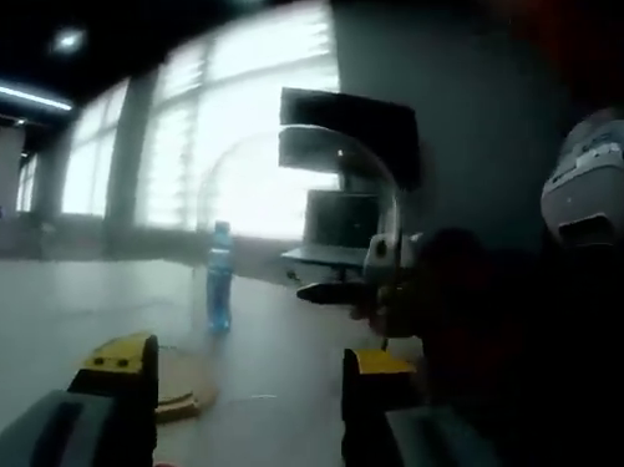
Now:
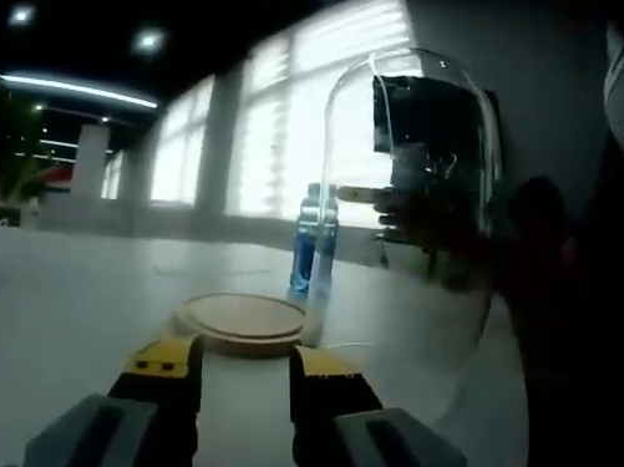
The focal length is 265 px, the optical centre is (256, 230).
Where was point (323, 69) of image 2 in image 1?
[238, 78]
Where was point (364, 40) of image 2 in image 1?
[284, 50]
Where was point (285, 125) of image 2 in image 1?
[197, 134]
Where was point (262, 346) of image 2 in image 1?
[168, 415]
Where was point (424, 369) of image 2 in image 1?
[327, 419]
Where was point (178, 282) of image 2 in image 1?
[87, 326]
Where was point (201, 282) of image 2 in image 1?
[108, 323]
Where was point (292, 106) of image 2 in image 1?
[204, 114]
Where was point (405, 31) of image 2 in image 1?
[328, 44]
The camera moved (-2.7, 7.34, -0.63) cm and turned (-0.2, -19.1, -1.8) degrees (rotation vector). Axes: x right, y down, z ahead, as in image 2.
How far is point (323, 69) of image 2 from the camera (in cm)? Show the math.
Same point in image 1: (238, 78)
Lens distortion: too large to triangulate
Estimated depth ≈ 162.8 cm
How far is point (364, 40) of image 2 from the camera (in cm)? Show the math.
Same point in image 1: (284, 50)
Lens distortion: too large to triangulate
Estimated depth ≈ 134.6 cm
